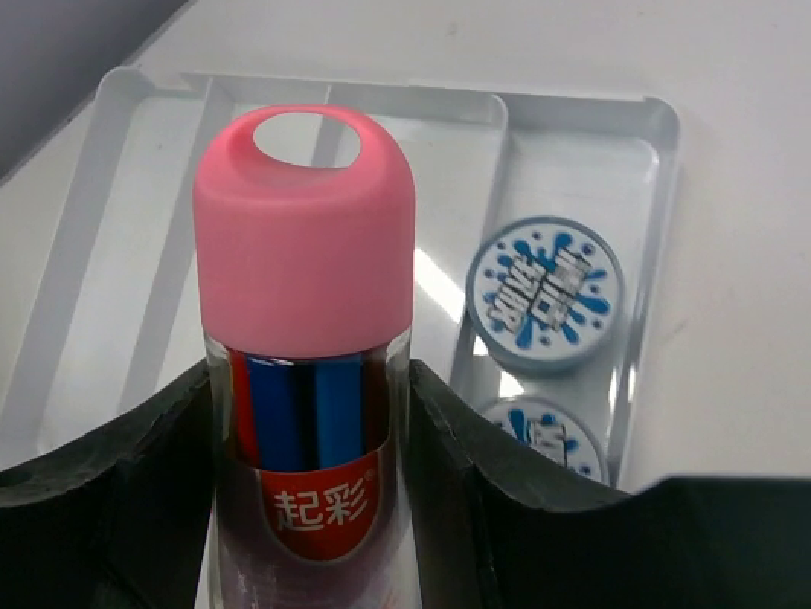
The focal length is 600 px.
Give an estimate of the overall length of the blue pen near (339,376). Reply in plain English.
around 0.02 m
